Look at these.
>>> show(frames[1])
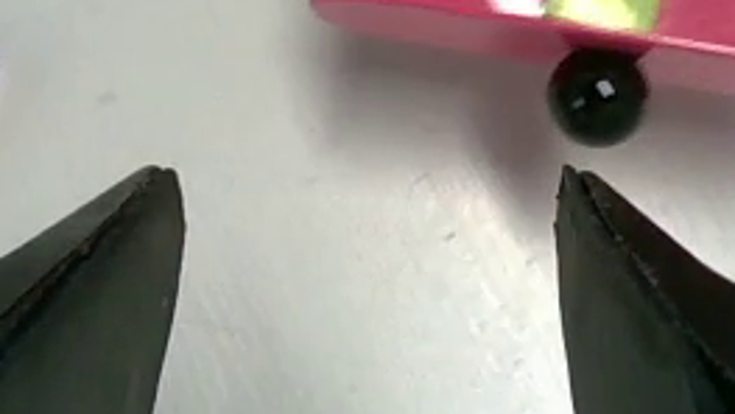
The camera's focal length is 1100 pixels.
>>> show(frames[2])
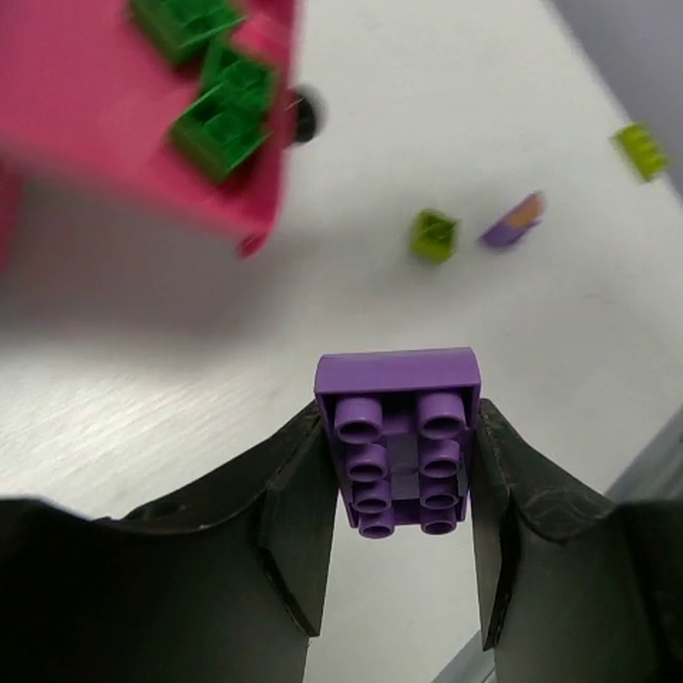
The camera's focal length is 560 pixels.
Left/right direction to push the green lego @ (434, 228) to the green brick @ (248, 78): left.
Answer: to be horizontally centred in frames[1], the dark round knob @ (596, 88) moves left.
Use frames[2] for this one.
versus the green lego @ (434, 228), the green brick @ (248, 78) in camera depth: closer
